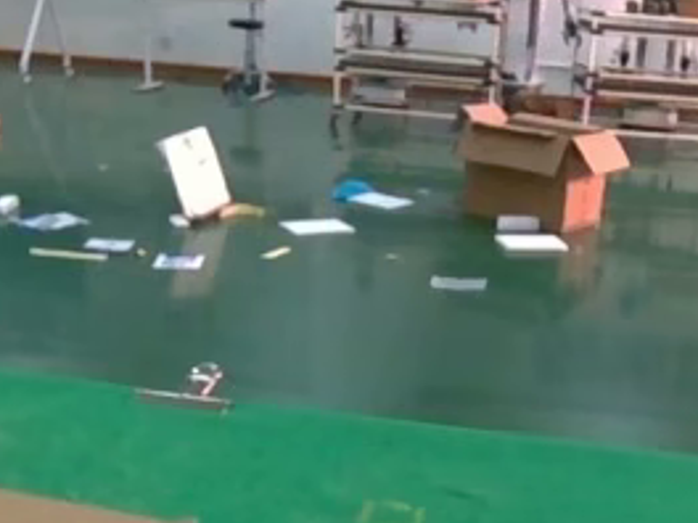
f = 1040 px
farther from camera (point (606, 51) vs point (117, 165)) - point (606, 51)
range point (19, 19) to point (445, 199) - 3.68 m
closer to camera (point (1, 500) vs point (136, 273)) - point (1, 500)
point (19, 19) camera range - 7.20 m
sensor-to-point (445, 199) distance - 4.84 m
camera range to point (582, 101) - 6.05 m
